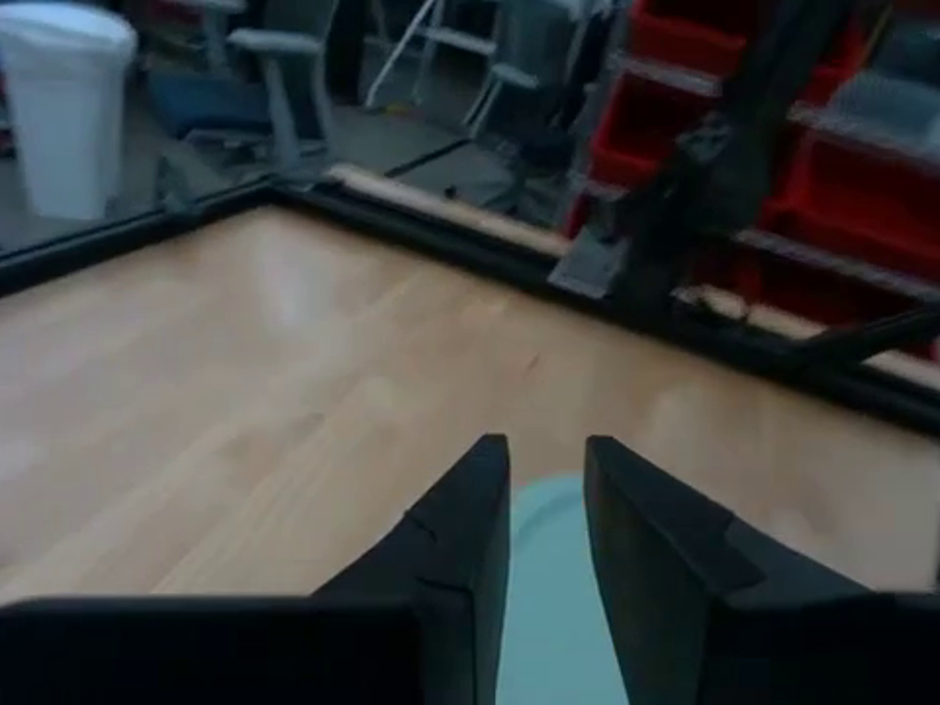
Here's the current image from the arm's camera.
[INFO] measured fingertip distance to the lid at pixel (545, 559): 21 cm
